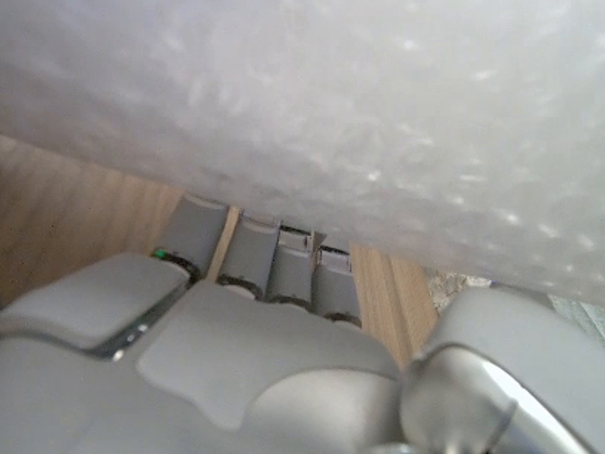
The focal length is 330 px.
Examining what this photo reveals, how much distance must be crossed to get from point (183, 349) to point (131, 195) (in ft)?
0.44

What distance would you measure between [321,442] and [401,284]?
1.326 ft

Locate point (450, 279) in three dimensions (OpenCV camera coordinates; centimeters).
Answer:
(23.0, 7.6, 50.2)

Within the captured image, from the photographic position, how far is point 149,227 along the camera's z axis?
168mm

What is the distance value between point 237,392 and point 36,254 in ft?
0.38

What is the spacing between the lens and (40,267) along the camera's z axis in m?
0.12

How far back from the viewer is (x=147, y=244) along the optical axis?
16.3cm

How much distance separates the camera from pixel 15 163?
0.440 ft

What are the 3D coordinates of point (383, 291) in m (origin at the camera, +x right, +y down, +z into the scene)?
(0.093, 0.069, 0.374)

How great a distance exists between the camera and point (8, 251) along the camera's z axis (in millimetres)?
119

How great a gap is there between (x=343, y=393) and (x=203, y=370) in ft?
0.08

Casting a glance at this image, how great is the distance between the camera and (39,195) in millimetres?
136

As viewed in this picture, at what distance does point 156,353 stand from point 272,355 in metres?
0.02

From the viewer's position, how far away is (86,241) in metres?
0.14

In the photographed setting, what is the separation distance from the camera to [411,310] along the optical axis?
41.8cm

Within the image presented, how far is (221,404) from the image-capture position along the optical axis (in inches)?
2.02

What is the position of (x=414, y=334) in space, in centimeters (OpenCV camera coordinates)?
(13.5, 12.0, 39.0)
